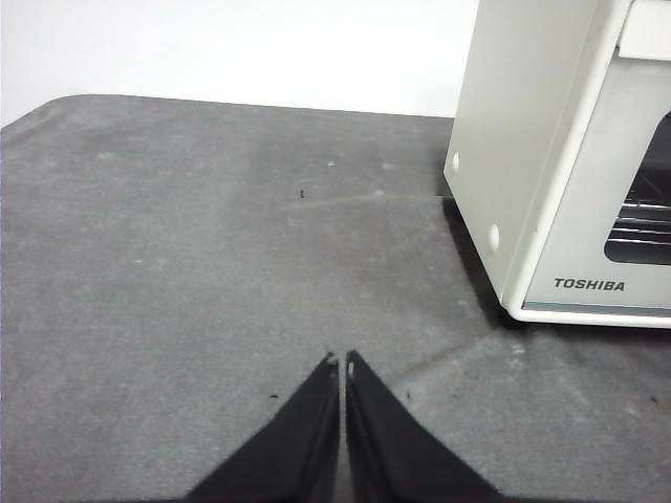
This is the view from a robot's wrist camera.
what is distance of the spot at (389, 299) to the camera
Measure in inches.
13.1in
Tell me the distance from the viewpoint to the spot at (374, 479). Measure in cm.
7.3cm
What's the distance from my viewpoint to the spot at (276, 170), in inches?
19.7in
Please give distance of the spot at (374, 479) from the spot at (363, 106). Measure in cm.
66.2cm
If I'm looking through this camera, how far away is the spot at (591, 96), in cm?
21.1cm
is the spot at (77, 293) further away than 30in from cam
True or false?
false
